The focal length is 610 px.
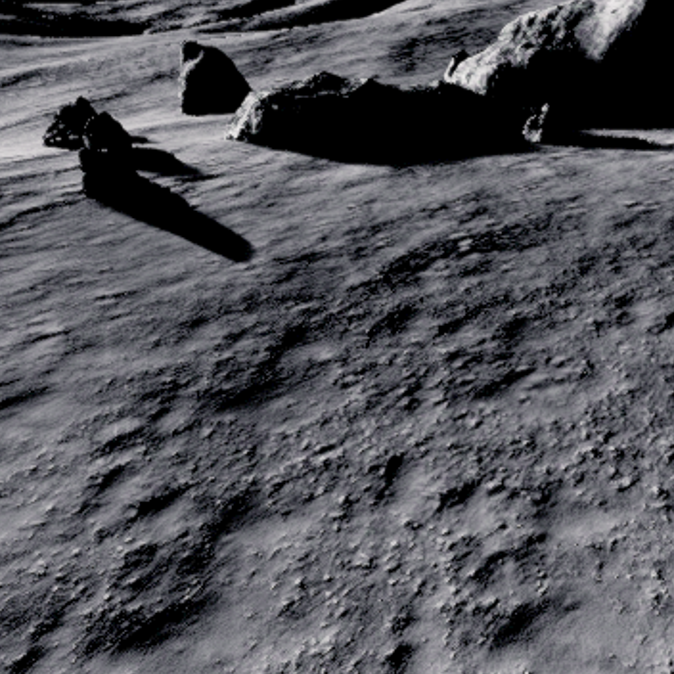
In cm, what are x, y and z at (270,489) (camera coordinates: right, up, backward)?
(-87, -213, -855)

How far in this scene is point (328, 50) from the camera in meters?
66.2

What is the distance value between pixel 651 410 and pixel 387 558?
4.58 metres

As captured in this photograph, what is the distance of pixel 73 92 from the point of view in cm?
6523

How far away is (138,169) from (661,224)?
16525 mm

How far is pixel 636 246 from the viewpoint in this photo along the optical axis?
12903mm

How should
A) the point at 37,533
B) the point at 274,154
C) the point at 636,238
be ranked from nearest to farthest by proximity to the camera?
the point at 37,533 < the point at 636,238 < the point at 274,154

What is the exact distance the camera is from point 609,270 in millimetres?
12167

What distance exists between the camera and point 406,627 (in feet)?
21.1

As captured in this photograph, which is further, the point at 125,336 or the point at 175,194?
the point at 175,194

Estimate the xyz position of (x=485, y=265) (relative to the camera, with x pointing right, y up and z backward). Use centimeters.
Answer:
(327, 153, -1311)

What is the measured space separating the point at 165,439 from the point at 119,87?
6325cm

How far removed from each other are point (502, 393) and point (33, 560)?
6.90 m

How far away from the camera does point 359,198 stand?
1730 centimetres

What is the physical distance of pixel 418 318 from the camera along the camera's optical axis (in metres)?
11.7

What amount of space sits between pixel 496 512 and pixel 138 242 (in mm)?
12013

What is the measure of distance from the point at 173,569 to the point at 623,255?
1059cm

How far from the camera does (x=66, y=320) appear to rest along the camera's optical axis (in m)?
13.4

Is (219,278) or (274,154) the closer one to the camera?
(219,278)

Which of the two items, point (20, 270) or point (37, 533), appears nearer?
point (37, 533)

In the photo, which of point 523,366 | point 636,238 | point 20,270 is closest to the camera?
point 523,366

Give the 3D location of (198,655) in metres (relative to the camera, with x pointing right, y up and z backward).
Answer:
(-1.47, -3.46, -6.63)

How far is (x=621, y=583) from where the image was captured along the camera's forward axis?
20.9 ft
